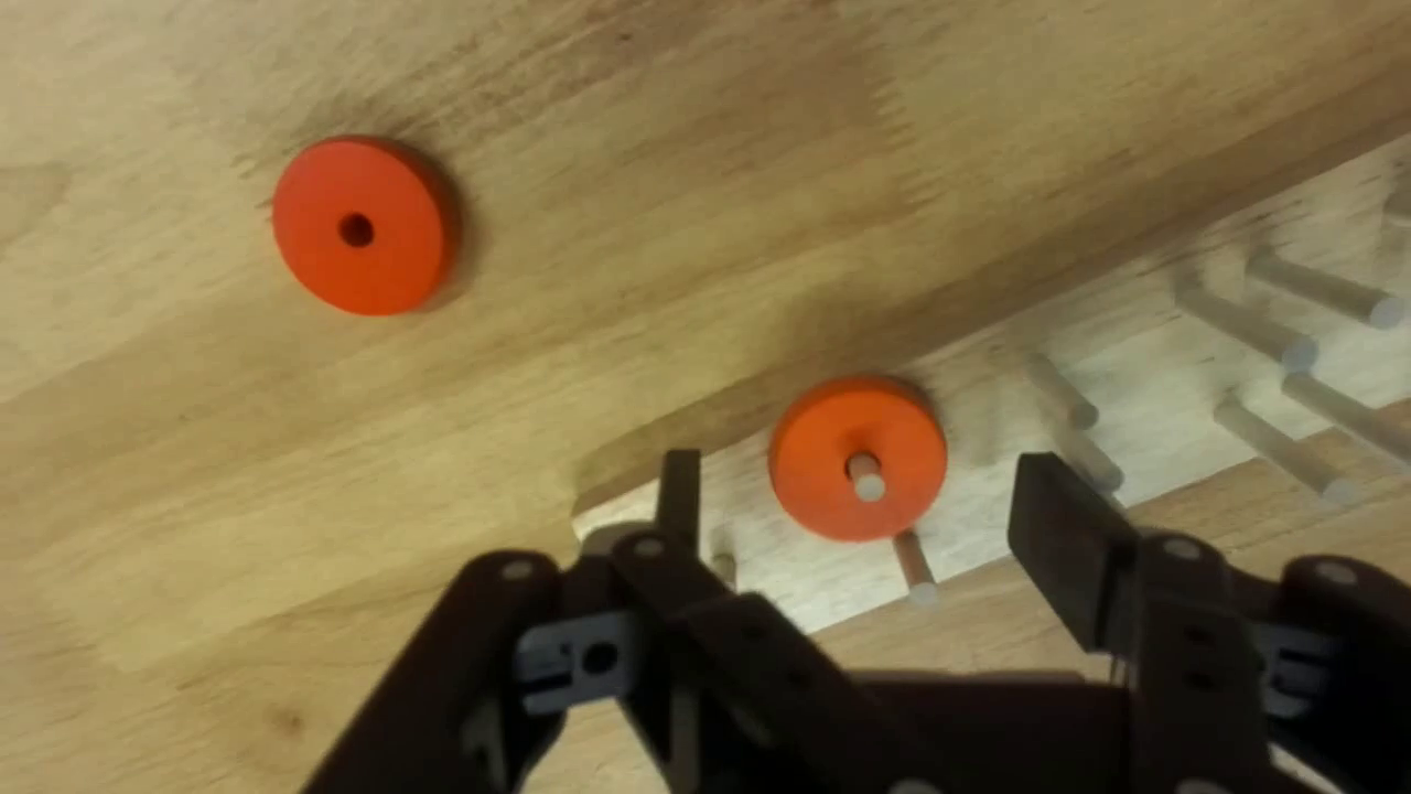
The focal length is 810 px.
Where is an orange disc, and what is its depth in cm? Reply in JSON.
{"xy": [826, 495], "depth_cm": 17.6}
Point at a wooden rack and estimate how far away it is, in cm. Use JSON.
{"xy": [816, 590], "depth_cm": 19.4}
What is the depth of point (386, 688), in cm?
9.1
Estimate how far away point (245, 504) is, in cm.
20.4
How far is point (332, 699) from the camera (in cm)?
22.7
